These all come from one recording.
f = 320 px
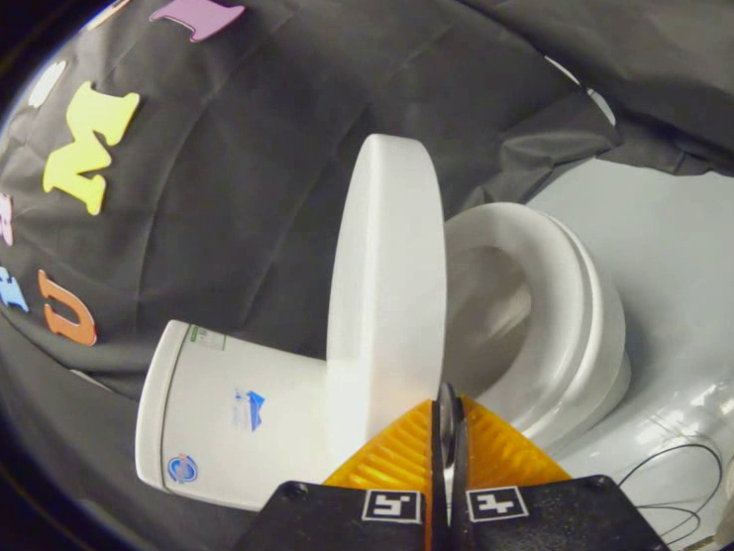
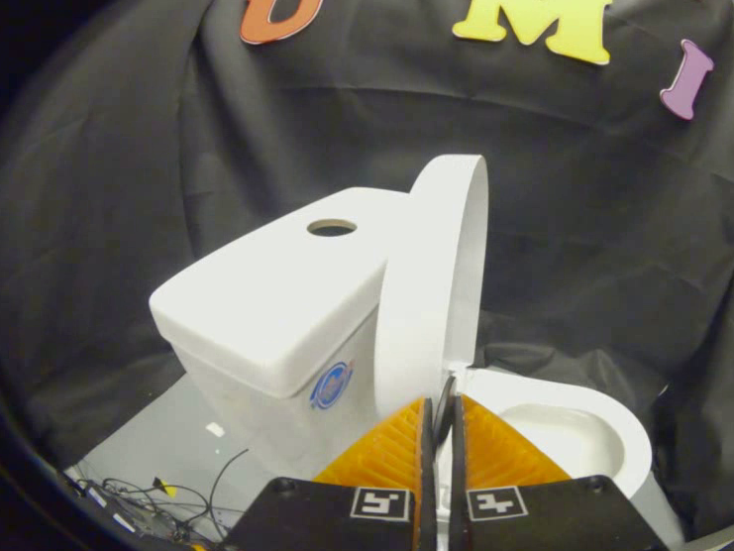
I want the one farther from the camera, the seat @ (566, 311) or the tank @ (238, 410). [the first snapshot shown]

That would be the tank.

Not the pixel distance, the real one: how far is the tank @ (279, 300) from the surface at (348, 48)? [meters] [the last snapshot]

It's about 0.881 metres.

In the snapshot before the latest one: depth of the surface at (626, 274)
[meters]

Somewhere near 0.546 metres.

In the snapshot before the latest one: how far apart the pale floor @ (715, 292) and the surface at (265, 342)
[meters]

Roughly 1.395 metres.

